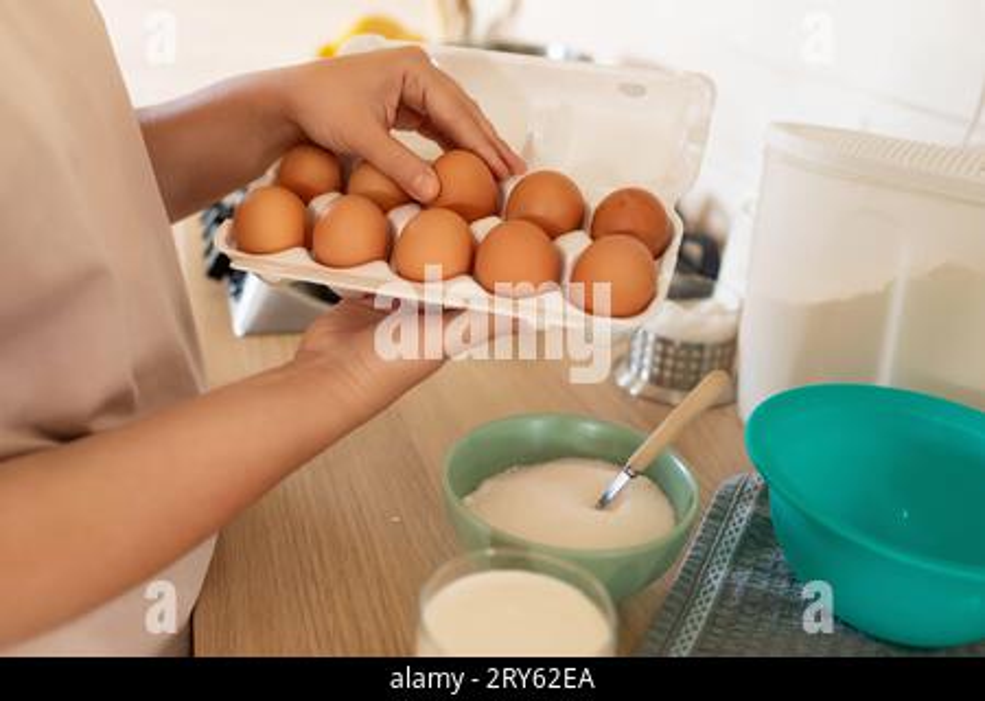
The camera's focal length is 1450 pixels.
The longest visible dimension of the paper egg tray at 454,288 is 22 centimetres.
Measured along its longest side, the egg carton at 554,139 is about 29 centimetres.
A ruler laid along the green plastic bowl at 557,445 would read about 13 centimetres.
